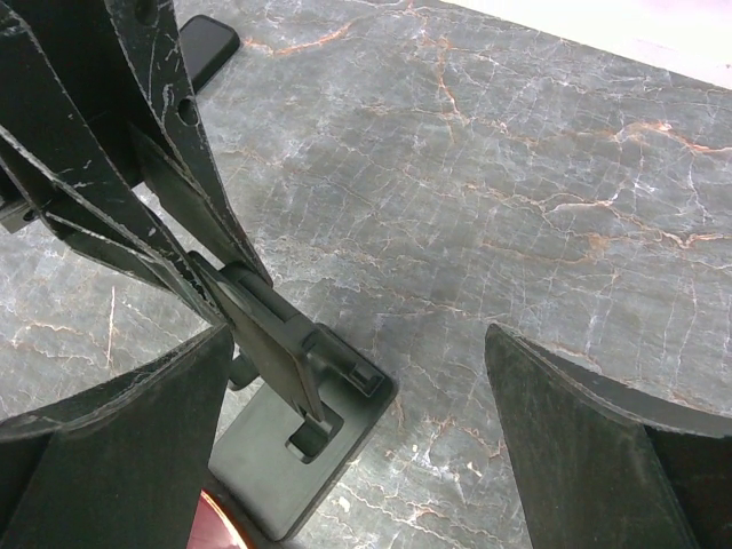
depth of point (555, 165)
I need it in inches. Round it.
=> 12 in
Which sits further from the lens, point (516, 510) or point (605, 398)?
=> Point (516, 510)
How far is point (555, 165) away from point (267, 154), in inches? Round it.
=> 9 in
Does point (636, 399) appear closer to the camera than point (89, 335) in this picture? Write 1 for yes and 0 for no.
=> 1
